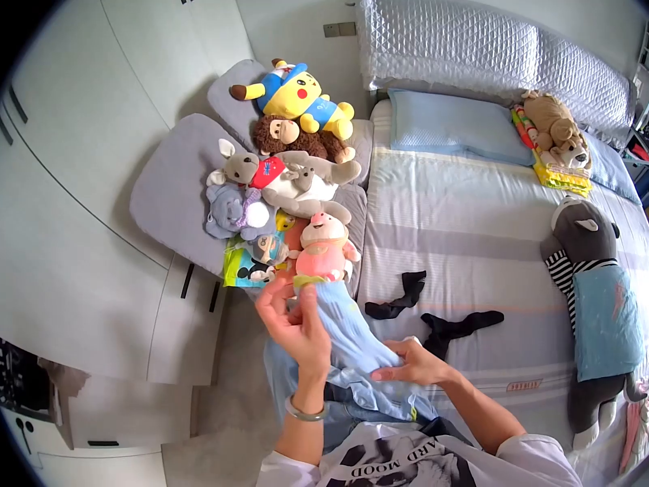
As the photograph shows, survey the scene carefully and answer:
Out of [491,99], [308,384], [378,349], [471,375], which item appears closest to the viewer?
[308,384]

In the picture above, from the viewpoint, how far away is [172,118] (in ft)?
2.351

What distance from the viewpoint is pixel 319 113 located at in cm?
87.5

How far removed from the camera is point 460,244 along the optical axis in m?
0.716

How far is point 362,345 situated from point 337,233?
1.270 ft

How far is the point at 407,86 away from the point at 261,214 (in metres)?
0.985

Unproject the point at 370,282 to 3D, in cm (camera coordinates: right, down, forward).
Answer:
(13.1, 11.2, 69.7)

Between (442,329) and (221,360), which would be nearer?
(442,329)

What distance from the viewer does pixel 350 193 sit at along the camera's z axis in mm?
845

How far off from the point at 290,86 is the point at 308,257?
63.0 cm

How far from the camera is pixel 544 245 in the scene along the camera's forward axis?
0.629 meters

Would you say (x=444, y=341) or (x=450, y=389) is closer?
(x=450, y=389)

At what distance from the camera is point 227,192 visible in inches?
24.94

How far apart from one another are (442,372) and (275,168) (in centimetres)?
59.1

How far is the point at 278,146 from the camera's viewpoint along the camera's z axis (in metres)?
0.828

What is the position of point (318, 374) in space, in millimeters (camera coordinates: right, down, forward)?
(-12, 173, 299)

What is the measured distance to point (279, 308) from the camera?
30.5 cm

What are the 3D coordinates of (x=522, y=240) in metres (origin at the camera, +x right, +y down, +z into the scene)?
(0.685, -0.021, 0.673)

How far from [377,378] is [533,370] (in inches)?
23.26

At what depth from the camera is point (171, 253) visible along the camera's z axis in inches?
32.25

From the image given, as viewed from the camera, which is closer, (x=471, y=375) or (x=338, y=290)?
(x=338, y=290)

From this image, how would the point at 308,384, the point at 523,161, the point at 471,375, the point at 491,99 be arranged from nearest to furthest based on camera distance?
1. the point at 308,384
2. the point at 471,375
3. the point at 523,161
4. the point at 491,99

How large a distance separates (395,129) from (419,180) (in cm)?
28.7
